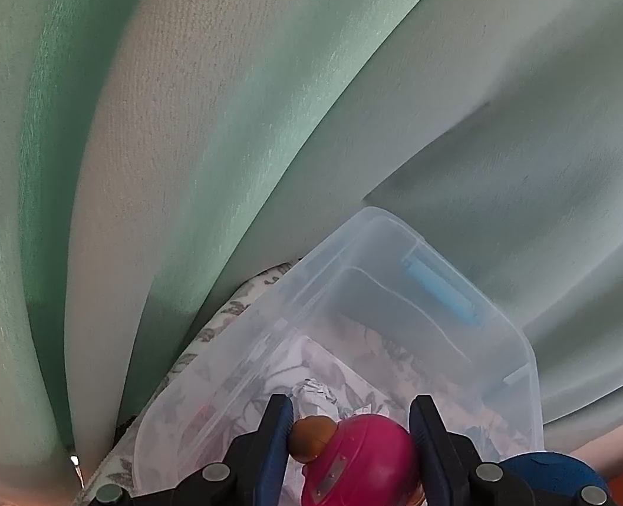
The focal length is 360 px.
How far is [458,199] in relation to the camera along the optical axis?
0.308 m

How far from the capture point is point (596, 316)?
0.312 m

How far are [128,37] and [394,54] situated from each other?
220 millimetres

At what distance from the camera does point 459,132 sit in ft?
0.949

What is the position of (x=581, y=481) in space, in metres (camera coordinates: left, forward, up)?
(-0.106, 0.091, -0.086)

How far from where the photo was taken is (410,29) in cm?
23.3

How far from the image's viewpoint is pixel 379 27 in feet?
0.720

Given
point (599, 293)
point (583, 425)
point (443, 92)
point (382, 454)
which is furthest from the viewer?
point (583, 425)

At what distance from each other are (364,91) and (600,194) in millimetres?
220

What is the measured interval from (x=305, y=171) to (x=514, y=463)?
0.895 feet

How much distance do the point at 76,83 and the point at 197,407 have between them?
125 millimetres

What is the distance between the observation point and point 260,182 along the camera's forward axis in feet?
0.972

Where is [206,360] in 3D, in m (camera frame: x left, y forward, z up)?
(0.040, 0.126, -0.038)

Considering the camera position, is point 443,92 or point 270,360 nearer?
point 443,92

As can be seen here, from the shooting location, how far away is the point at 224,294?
15.59 inches

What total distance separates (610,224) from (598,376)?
0.201m

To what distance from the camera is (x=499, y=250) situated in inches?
12.15

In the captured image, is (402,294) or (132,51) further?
(402,294)

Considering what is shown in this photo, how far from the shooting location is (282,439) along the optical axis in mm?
94

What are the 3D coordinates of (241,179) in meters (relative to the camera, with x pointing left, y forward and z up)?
(0.057, 0.284, 0.060)

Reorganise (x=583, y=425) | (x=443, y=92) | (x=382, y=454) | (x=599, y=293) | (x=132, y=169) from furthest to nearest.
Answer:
(x=583, y=425)
(x=599, y=293)
(x=443, y=92)
(x=132, y=169)
(x=382, y=454)

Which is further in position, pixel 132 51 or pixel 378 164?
pixel 378 164

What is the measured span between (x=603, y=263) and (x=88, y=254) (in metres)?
0.424
